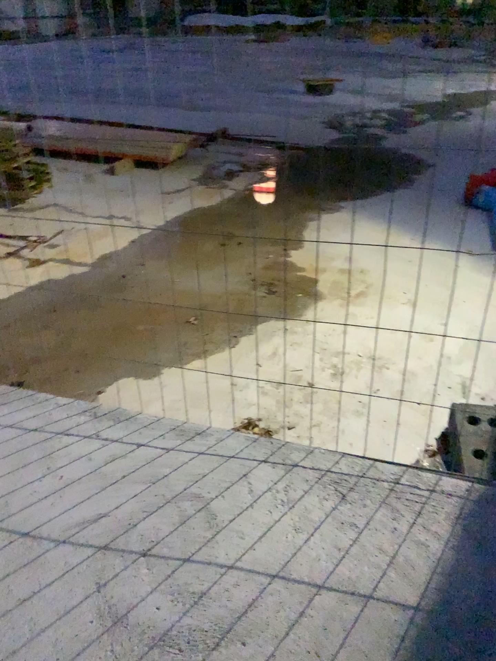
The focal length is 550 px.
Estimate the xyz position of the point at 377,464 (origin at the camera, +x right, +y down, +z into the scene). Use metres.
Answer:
(0.46, 0.50, 1.94)

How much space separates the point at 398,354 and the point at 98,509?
1.86 metres

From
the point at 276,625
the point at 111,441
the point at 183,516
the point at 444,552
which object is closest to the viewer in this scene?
the point at 276,625

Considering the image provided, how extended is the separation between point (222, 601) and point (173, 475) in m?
0.53

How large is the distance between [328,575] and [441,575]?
0.32 meters

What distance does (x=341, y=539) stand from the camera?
5.47ft

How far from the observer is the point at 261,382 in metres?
2.84

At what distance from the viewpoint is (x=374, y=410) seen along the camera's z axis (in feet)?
8.67

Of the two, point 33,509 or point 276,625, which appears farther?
point 33,509

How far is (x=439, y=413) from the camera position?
2633mm

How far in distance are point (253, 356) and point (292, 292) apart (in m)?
0.83

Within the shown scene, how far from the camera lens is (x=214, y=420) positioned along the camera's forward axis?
2.70m

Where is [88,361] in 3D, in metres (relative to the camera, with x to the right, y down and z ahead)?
(-0.88, 0.21, 3.05)

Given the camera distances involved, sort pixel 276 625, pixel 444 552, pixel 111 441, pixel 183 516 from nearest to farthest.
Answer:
pixel 276 625 → pixel 444 552 → pixel 183 516 → pixel 111 441

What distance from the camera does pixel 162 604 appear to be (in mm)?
1522

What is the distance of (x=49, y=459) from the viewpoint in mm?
2061

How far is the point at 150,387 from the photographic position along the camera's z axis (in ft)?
9.18

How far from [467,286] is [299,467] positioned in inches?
88.1

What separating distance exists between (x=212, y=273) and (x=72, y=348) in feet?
4.06

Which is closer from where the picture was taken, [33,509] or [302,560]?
[302,560]

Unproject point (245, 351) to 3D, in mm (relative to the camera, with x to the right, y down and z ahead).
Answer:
(-9, 158, 3102)

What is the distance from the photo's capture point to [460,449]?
2.20 metres
